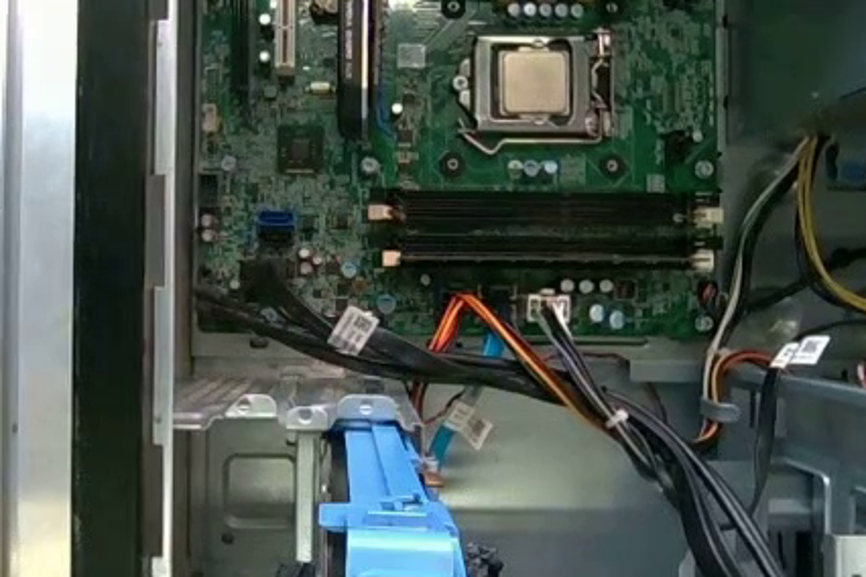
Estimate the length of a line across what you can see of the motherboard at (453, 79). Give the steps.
Actual size ≈ 24.3 cm
Endpoints: (199, 76), (716, 84)
Apparent size = √((716 - 199)² + (84 - 76)²) = 517 px
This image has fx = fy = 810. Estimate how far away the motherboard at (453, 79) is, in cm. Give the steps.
Distance = focal length · actual size / apparent size = 810 · 24.3 / 517 = 38.1 cm
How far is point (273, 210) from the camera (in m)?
0.38
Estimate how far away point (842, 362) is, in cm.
37.4
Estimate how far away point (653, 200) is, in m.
0.37
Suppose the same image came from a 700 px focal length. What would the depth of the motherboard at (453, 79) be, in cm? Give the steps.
Distance = focal length · actual size / apparent size = 700 · 24.3 / 517 = 32.9 cm
